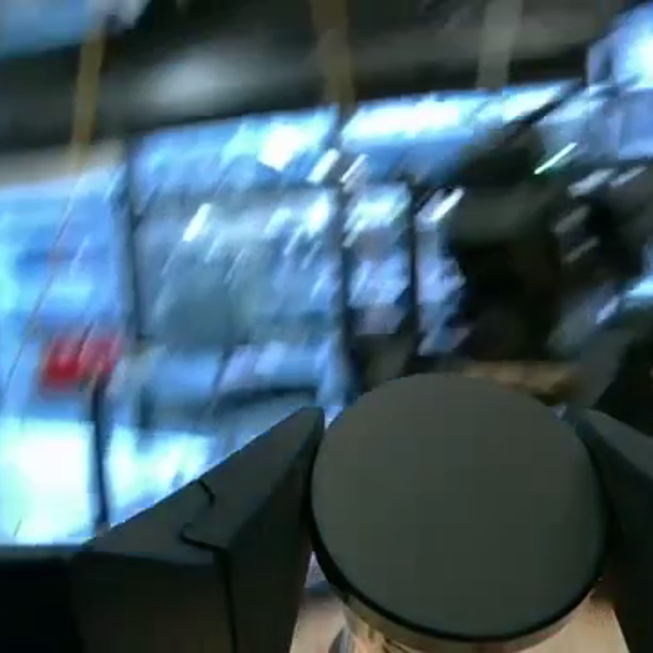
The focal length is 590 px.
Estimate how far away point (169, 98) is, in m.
3.474
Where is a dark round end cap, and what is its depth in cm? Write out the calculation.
Position in the image: (459, 499)
Edges: (312, 514), (604, 514)
Size in pixels = 604 - 312 = 292 px
Physical size: about 4.4 cm
Distance from the camera = focal length * physical size / size in pixels = 590 * 4.4 / 292 = 8.9 cm
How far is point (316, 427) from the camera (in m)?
0.097
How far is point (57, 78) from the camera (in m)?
3.663
